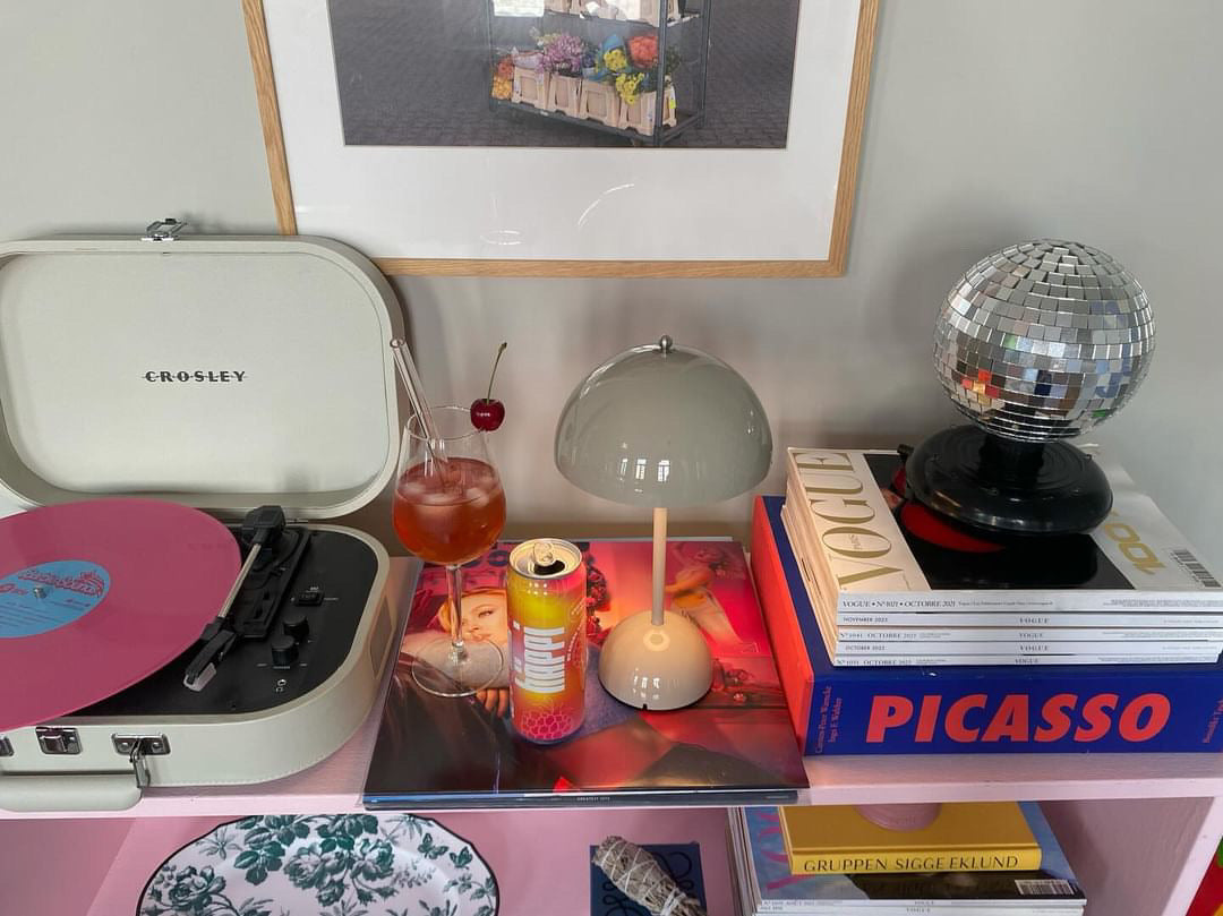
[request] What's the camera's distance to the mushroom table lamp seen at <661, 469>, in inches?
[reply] 38.7in
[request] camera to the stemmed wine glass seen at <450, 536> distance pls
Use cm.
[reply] 108.1cm
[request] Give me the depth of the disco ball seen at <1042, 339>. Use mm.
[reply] 1022mm
